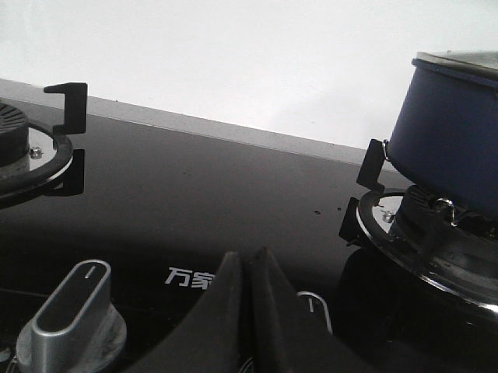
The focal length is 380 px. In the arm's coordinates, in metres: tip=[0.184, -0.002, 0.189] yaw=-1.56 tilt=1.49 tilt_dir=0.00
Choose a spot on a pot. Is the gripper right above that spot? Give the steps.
Pot: at (451, 132)
Where the gripper would land: below the picture
Offset right in the picture ≈ 0.136 m
Offset up in the picture ≈ 0.153 m
Picture right, in the arm's axes = (cos(yaw), sin(yaw)) = (cos(-1.56), sin(-1.56)) = (0.011, -1.000)
Picture up, in the arm's axes = (-sin(yaw), cos(yaw)) = (1.000, 0.011)
Move = offset right · picture right + offset up · picture up = 0.136 · (0.011, -1.000) + 0.153 · (1.000, 0.011) = (0.154, -0.134) m
Goal = tip + move = (0.184, -0.002) + (0.154, -0.134) = (0.338, -0.136) m
Distance to move = √(0.154² + (-0.134)²) = 0.204 m
Lined up (within 0.02 m)? 0.204 ≥ 0.02, so no
